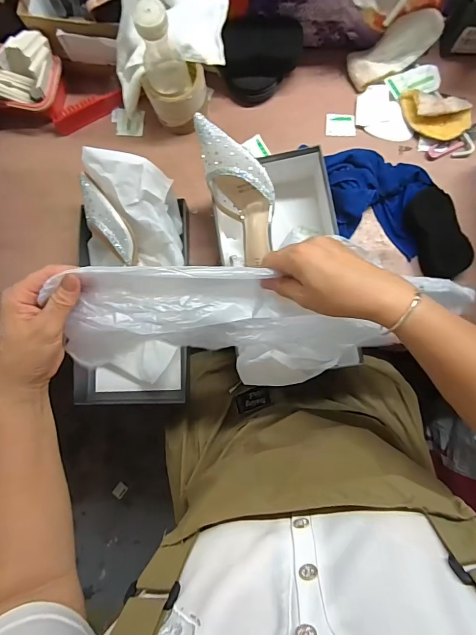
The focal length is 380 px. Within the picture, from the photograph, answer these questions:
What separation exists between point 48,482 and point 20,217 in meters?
0.46

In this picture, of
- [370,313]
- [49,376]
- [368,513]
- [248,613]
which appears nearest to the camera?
[248,613]

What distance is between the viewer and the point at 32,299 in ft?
1.10

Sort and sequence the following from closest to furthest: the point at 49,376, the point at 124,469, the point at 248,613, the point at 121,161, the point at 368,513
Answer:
the point at 248,613 → the point at 368,513 → the point at 49,376 → the point at 121,161 → the point at 124,469

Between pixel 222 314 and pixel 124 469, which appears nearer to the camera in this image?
pixel 222 314

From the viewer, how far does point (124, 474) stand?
1233 millimetres

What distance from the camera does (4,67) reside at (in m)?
0.57

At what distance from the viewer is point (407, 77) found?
1.935 ft

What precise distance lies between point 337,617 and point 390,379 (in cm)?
40.8

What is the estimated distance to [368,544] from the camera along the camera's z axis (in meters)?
0.25

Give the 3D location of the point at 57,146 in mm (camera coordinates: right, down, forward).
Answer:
(-305, -290, 644)

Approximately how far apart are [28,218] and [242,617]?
2.109 feet

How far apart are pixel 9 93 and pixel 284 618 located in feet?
2.43

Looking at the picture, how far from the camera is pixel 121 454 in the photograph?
4.050 ft

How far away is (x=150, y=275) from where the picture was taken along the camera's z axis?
350mm

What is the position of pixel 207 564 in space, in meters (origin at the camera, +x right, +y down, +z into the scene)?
(-0.022, 0.177, 0.274)

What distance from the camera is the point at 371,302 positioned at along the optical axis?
33.0 centimetres

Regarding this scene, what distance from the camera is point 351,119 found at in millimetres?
596

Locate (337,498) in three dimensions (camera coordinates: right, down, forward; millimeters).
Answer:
(77, 140, 294)

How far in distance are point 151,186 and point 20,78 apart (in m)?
0.30

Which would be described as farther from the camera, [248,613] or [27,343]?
[27,343]

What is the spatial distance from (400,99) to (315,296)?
438 millimetres

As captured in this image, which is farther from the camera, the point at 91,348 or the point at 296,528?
the point at 91,348
